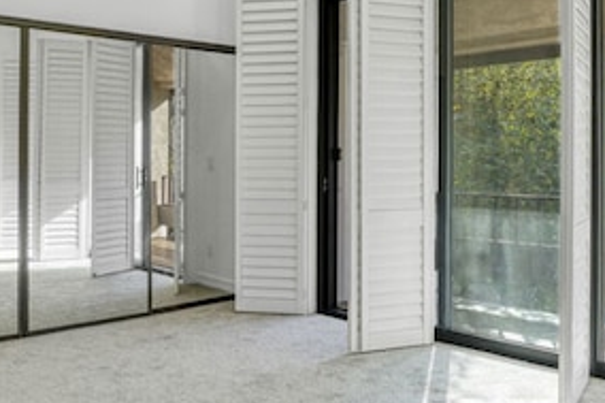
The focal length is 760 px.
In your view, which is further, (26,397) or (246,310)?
(246,310)

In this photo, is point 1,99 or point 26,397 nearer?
point 26,397

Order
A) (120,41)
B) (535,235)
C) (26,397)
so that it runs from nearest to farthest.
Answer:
(26,397) < (535,235) < (120,41)

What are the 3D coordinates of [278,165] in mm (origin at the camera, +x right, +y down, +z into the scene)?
(-162, -241, 4912)

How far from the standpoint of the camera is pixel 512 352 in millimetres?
3985

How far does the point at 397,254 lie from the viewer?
4.17 metres

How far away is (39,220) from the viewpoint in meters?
4.34

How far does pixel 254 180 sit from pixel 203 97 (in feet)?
2.26

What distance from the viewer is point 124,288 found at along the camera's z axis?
474 cm

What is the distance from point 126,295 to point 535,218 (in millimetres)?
2482

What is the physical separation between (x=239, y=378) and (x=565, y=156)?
1.76m

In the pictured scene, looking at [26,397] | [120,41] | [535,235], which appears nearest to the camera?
[26,397]

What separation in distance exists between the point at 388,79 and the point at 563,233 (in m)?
1.42

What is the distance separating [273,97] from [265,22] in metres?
0.49

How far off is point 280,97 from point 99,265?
1.54 m

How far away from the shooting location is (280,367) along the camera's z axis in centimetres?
378

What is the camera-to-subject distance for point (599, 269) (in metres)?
3.59

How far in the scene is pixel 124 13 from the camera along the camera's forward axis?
475 cm

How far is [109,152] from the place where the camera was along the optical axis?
181 inches

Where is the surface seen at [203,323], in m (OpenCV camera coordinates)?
(-0.61, 0.73, 4.69)

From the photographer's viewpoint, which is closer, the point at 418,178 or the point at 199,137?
the point at 418,178

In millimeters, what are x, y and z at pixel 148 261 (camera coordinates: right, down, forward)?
(-985, 372, 4849)

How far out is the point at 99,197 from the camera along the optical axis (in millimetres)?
4564
